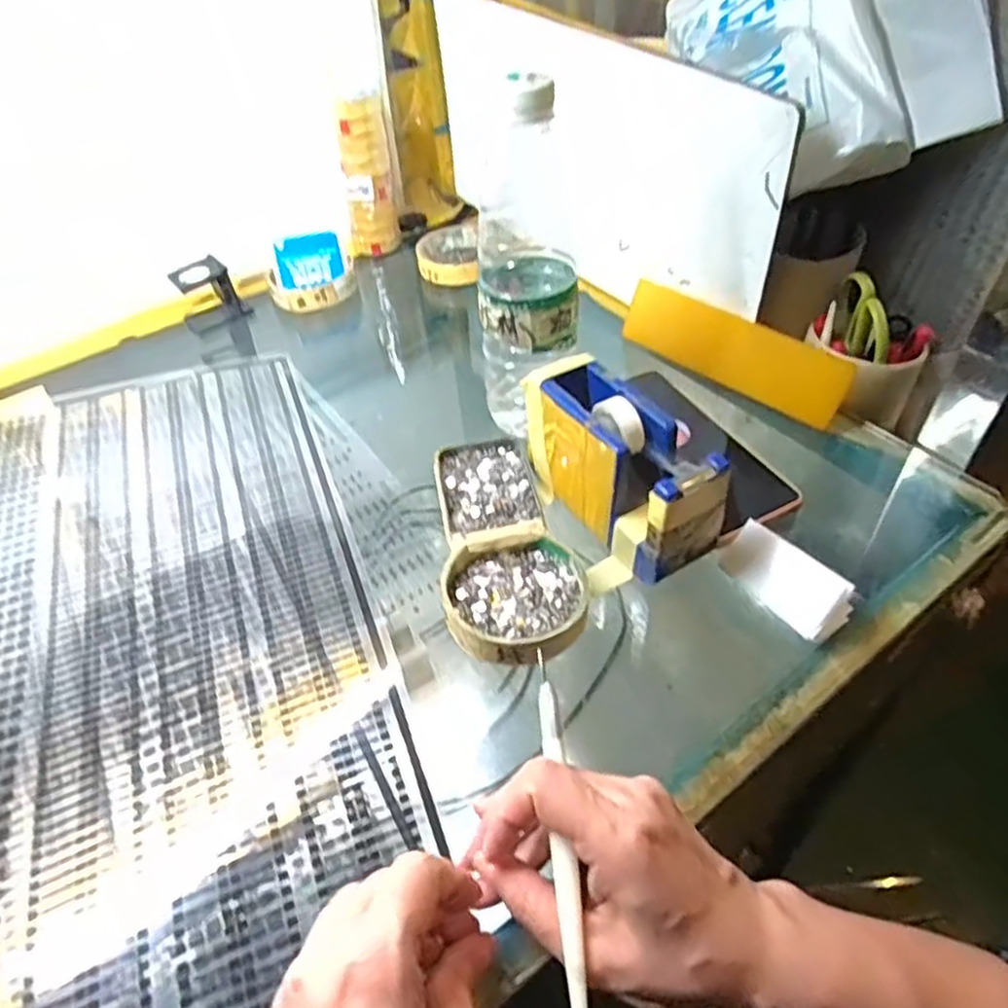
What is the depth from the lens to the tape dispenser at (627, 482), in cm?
42.3
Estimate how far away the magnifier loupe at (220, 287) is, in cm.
65.1
